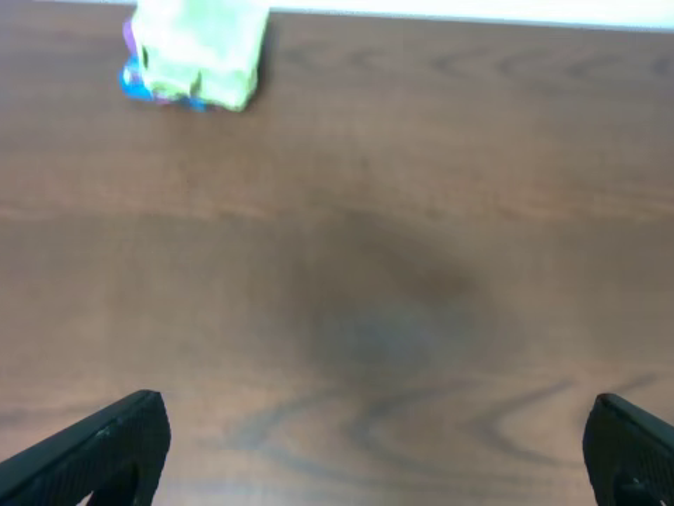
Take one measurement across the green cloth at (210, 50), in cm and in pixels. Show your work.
Real size ≈ 12.5 cm
Edge pixels: (135, 38), (258, 58)
Size in the image = √((258 − 135)² + (58 − 38)²) = 125 px
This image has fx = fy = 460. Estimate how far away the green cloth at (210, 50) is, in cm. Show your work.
Depth = focal length × real size / size in the image = 460 × 12.5 / 125 = 46.0 cm
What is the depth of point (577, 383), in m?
0.426
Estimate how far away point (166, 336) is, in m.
0.414
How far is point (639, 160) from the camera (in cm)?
56.6
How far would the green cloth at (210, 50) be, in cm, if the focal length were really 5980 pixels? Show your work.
Depth = focal length × real size / size in the image = 5980 × 12.5 / 125 = 598.0 cm
